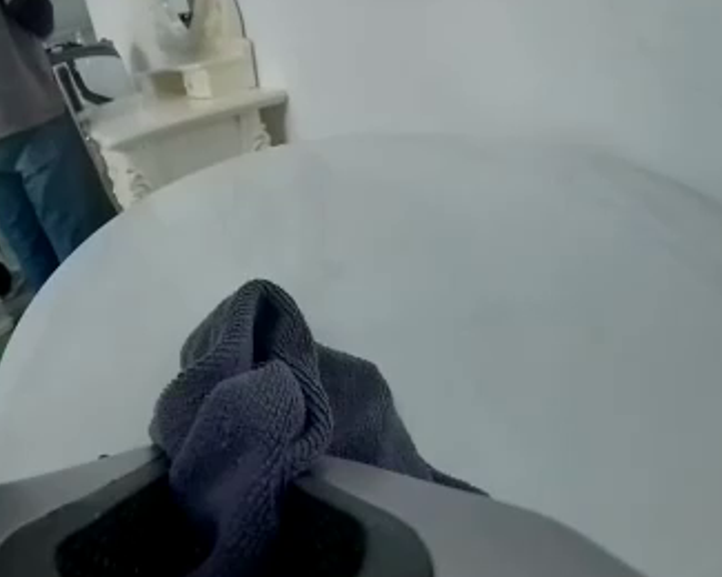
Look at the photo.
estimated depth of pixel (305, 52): 64 centimeters
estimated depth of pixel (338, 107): 66 centimeters
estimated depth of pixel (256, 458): 7 centimeters
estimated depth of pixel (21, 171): 55 centimeters
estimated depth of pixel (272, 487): 7 centimeters
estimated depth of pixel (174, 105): 72 centimeters
